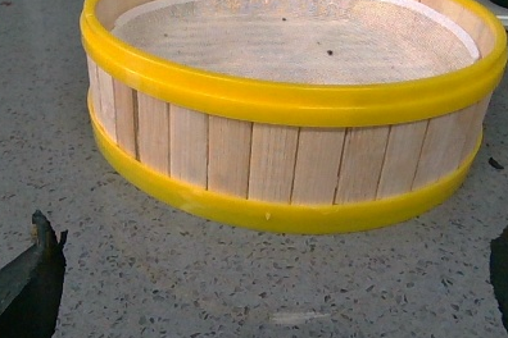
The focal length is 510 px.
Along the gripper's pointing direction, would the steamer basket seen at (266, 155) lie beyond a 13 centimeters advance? no
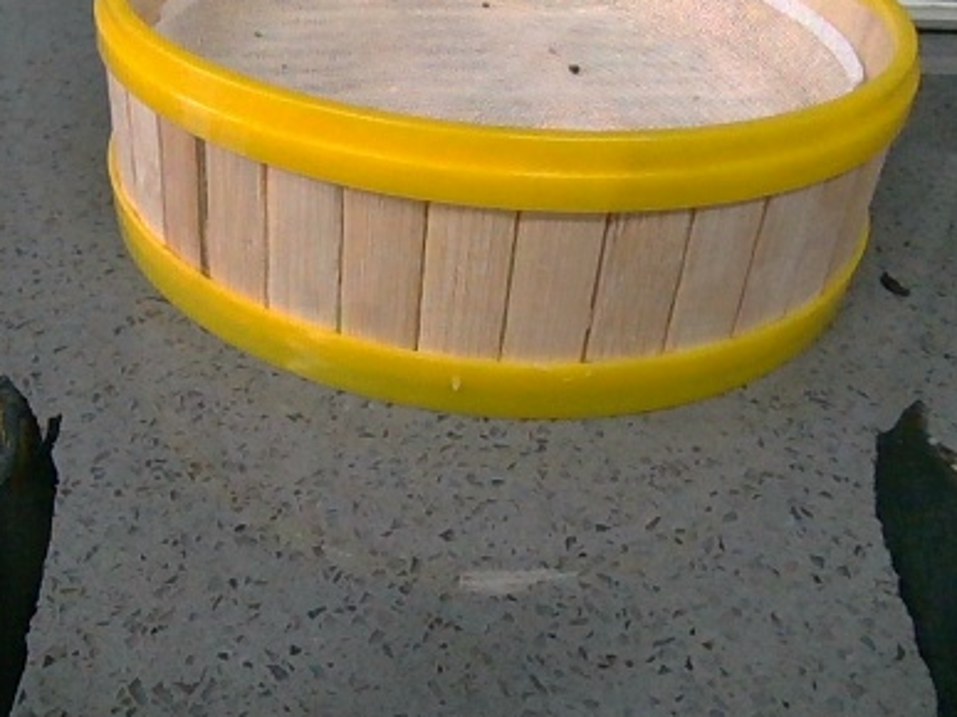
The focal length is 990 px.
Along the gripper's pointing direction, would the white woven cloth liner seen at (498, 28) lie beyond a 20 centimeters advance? yes
